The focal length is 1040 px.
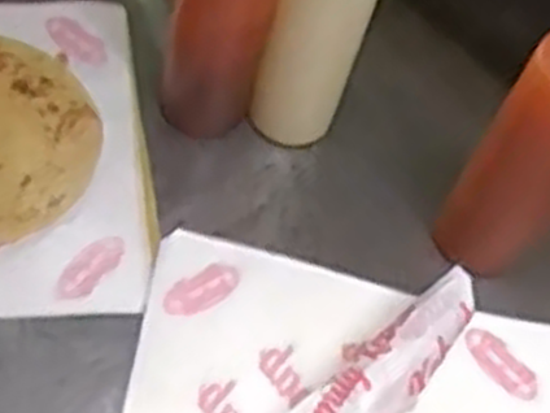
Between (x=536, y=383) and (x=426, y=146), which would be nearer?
(x=536, y=383)

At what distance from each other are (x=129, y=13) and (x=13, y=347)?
12.21 inches

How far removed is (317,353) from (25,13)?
33.0 centimetres

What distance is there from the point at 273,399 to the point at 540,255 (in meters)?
0.211

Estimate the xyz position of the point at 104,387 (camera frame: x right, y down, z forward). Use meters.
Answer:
(-0.098, 0.105, 0.598)

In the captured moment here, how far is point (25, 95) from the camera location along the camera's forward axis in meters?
0.710

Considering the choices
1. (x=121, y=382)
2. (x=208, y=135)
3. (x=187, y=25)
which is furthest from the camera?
(x=208, y=135)

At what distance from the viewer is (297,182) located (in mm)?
730

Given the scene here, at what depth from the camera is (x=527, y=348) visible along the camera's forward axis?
0.674 metres

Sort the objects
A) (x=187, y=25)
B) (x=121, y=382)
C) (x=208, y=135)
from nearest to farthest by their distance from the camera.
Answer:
1. (x=121, y=382)
2. (x=187, y=25)
3. (x=208, y=135)

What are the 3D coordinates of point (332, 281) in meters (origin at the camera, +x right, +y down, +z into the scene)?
(0.036, 0.047, 0.674)

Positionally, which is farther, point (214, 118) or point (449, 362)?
point (214, 118)

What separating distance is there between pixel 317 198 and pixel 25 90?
21.6cm

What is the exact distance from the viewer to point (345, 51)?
2.217ft

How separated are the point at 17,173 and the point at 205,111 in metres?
0.138

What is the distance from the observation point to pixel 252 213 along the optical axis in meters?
0.709

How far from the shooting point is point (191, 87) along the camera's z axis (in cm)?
70.6

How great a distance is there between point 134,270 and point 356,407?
0.157m

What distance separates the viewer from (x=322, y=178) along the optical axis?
2.412 feet

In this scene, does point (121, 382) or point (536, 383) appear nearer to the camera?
point (121, 382)

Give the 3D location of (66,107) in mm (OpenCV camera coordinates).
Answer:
(-145, -69, 714)

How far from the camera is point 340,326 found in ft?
2.159

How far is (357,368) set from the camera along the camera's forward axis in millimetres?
608
